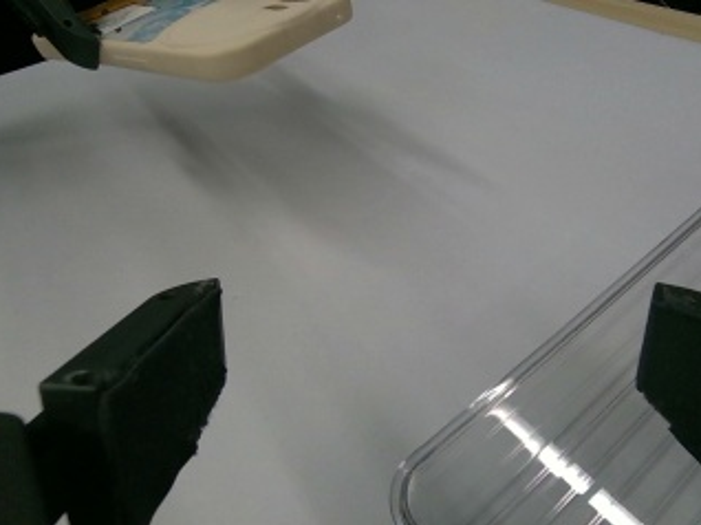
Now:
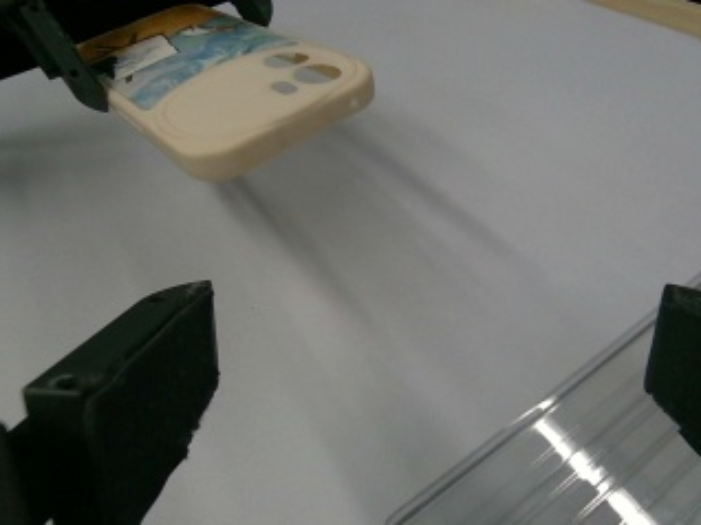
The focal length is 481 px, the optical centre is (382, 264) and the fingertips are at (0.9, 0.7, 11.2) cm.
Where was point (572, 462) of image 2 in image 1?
[541, 456]
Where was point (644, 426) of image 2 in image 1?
[614, 417]
